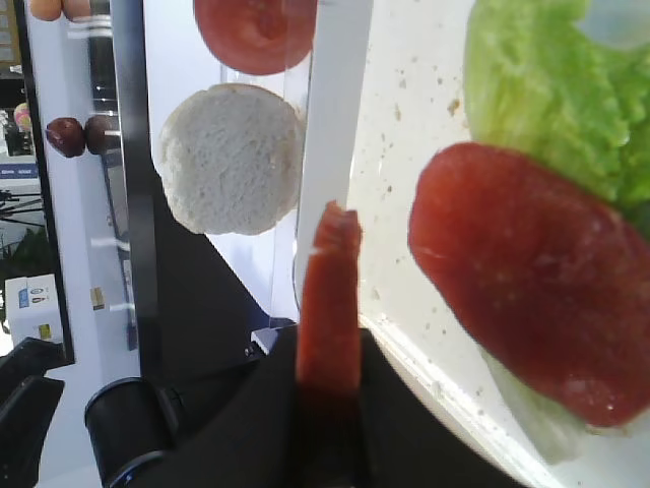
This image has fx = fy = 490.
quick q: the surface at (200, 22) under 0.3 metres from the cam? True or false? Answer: True
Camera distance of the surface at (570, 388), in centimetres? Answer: Around 12.7 centimetres
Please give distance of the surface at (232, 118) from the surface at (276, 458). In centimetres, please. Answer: Around 21.1 centimetres
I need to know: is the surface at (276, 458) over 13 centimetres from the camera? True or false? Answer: False
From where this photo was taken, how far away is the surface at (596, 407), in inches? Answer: Around 4.8 inches
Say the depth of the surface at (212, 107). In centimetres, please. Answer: Around 25.0 centimetres
